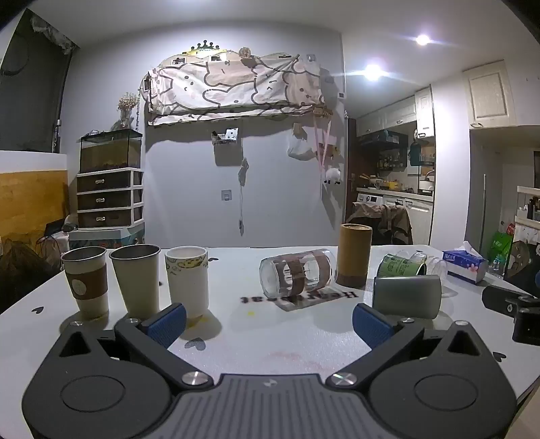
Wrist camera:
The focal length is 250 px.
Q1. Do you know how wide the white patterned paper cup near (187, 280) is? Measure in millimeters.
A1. 58 mm

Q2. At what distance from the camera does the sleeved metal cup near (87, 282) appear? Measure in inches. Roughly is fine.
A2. 12 in

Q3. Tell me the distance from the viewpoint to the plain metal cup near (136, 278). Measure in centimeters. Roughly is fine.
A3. 32 cm

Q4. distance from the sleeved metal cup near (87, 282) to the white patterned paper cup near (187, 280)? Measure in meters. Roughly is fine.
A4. 0.16 m

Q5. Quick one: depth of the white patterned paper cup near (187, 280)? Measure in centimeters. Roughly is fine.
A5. 33 cm

